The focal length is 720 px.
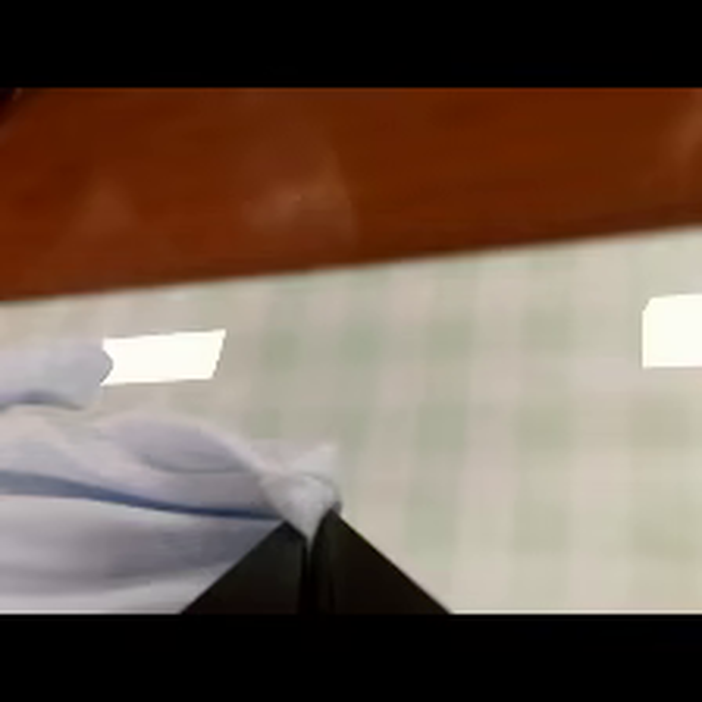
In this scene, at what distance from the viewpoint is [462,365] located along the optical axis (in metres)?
0.56

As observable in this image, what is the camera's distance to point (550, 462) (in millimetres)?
502

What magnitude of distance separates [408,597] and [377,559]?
0.069 ft

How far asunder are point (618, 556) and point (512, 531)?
6.7cm

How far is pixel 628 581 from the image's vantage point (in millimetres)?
456

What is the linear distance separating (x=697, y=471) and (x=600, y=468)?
0.190 feet

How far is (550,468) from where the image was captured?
1.642 feet

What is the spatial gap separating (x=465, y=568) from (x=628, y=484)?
4.80 inches

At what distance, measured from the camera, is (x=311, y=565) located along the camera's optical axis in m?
0.18

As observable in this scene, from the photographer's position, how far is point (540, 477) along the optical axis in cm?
50.0

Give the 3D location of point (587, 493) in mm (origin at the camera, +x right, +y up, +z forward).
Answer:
(191, -69, 486)

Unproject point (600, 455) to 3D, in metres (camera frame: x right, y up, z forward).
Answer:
(0.203, -0.045, 0.493)

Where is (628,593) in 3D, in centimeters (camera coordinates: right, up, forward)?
(20.3, -12.8, 45.3)

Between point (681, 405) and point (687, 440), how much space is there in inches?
1.00

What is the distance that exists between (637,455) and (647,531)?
0.05 m

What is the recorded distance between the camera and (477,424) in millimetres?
531

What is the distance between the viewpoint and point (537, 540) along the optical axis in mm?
483

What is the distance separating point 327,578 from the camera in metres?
0.16
